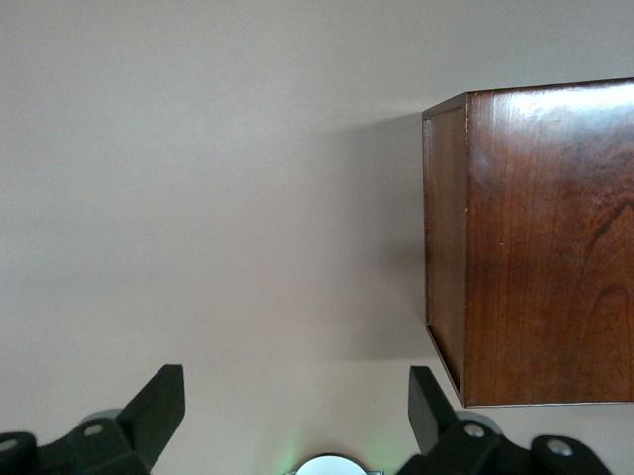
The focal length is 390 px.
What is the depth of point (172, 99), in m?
0.586
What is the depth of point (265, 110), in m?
0.581
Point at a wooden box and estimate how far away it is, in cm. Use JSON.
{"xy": [529, 165], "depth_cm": 37.3}
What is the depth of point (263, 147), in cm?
59.5
